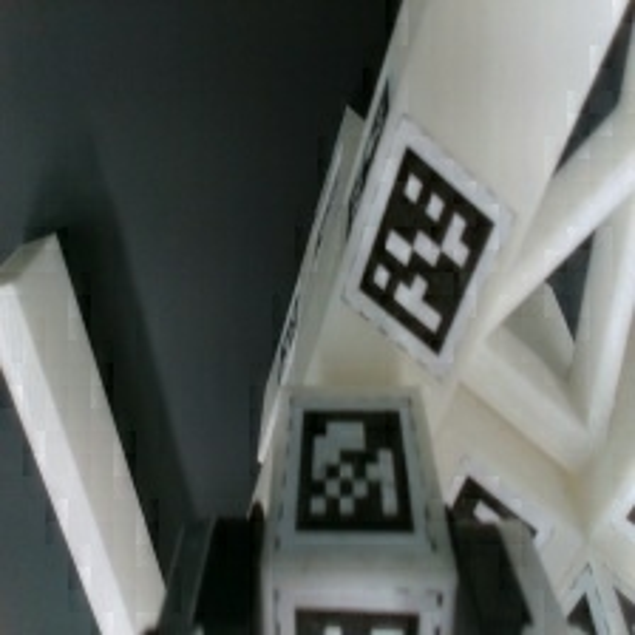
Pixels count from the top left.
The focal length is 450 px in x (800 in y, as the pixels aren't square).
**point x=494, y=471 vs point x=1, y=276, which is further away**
Point x=1, y=276

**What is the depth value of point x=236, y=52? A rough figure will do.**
7in

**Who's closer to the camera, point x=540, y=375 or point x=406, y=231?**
Point x=406, y=231

